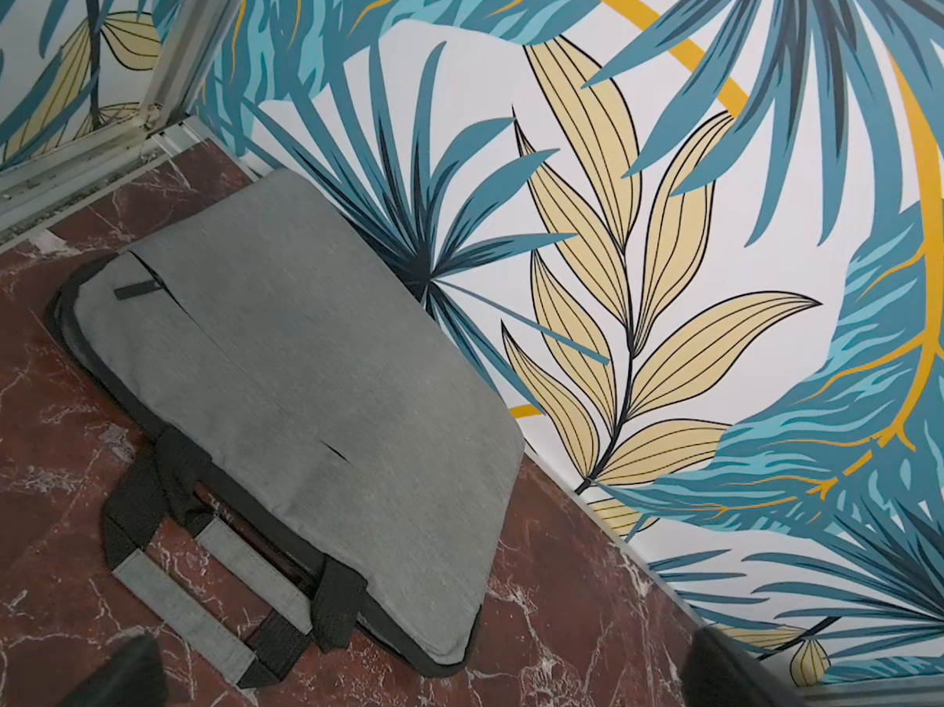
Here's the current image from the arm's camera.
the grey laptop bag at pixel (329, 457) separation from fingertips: 33.9 cm.
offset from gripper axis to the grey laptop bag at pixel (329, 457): Left by 7.7 cm, then down by 17.4 cm.
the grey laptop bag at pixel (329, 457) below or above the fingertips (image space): Above.
